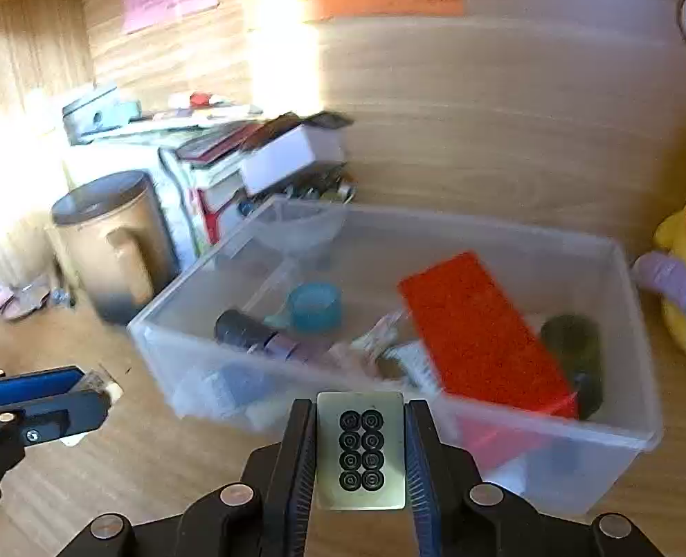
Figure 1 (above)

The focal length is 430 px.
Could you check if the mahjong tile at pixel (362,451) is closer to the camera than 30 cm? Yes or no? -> Yes.
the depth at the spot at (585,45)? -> 26.2 cm.
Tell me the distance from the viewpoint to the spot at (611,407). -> 17.9 cm.
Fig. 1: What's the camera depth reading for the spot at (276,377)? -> 18.5 cm.
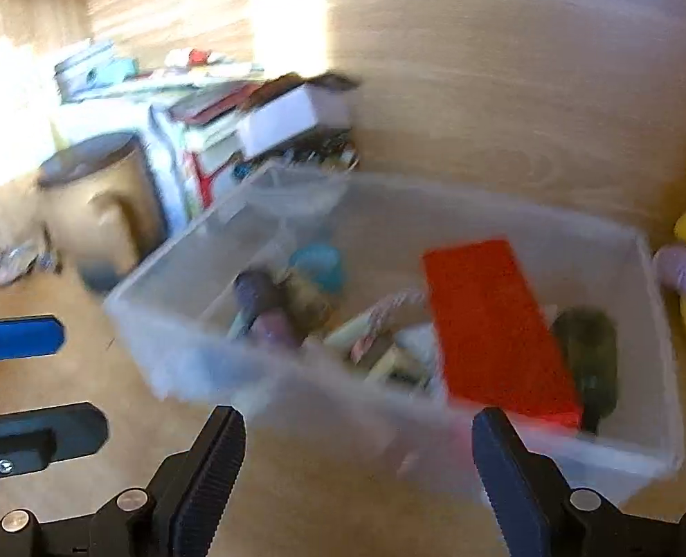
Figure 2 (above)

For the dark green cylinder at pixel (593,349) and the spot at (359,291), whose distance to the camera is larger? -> The spot at (359,291).
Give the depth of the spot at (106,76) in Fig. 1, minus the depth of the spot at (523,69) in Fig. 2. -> 17.5 cm.
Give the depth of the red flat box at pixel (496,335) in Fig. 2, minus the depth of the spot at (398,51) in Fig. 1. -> -14.6 cm.
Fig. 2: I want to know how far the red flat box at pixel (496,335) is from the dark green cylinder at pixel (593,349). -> 6.0 cm.
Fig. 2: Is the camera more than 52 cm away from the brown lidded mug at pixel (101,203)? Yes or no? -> No.
